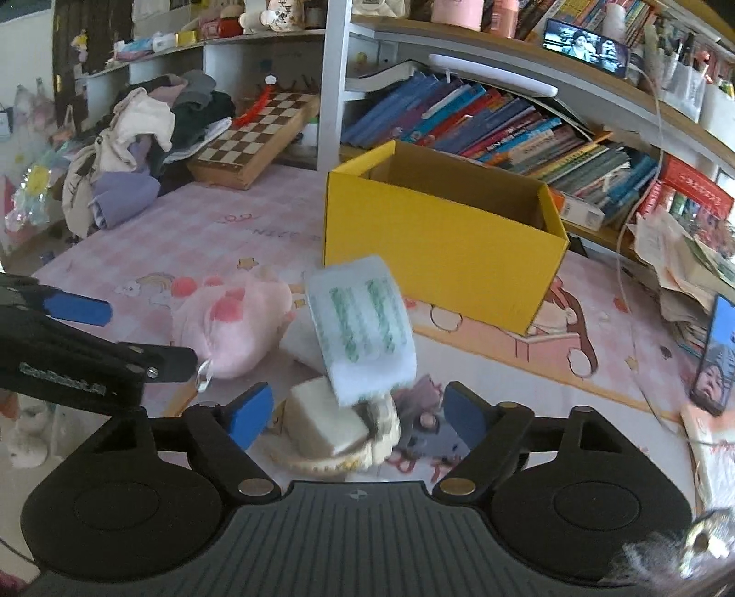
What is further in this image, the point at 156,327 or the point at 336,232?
the point at 336,232

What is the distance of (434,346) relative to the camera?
12.42 inches

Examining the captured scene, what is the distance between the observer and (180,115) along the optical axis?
0.555 metres

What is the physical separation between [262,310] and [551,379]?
27.2 centimetres

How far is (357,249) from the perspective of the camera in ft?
1.183

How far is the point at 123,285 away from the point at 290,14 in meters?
0.597

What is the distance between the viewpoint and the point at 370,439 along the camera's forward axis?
0.643 ft

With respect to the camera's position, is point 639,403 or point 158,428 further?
point 639,403

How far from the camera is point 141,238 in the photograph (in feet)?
1.372

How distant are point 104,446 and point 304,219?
454mm

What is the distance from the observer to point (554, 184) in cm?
55.3

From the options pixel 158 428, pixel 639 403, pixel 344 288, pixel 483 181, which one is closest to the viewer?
pixel 158 428

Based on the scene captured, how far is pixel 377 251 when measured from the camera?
1.156 ft

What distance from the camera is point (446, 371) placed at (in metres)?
0.293

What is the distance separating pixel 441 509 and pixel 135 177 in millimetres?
619

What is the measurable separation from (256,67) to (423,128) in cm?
60.5

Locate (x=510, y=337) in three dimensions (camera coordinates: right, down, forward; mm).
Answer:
(162, 34, 334)

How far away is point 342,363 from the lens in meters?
0.164

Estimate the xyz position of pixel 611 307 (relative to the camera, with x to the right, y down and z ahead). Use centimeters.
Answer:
(37.4, 0.3, 40.1)

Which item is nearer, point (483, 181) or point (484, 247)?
point (484, 247)

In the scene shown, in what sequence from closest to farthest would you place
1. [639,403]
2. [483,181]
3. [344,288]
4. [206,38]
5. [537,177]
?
1. [344,288]
2. [639,403]
3. [483,181]
4. [537,177]
5. [206,38]

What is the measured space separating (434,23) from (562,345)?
0.533 metres

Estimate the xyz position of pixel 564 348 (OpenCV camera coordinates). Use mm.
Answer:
(230, 47, 328)
